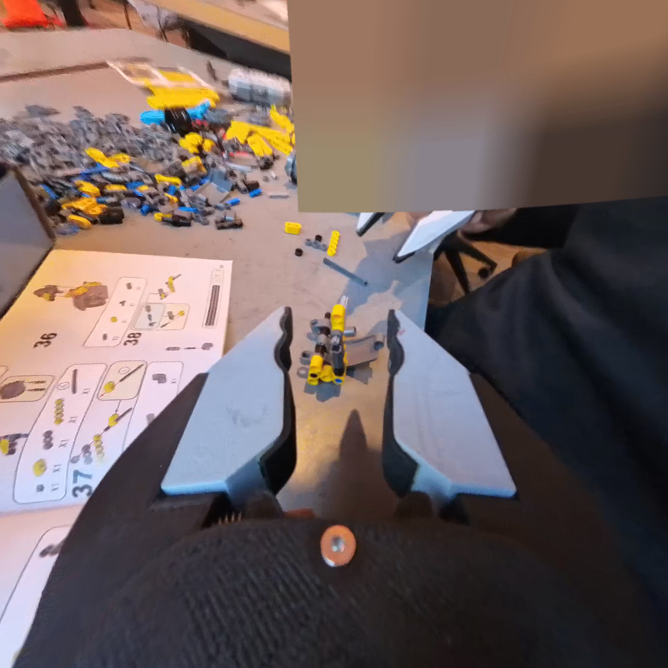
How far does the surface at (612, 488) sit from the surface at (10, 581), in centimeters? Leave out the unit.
24.6
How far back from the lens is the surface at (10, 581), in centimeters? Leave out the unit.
10.6
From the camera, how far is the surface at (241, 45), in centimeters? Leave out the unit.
66.7
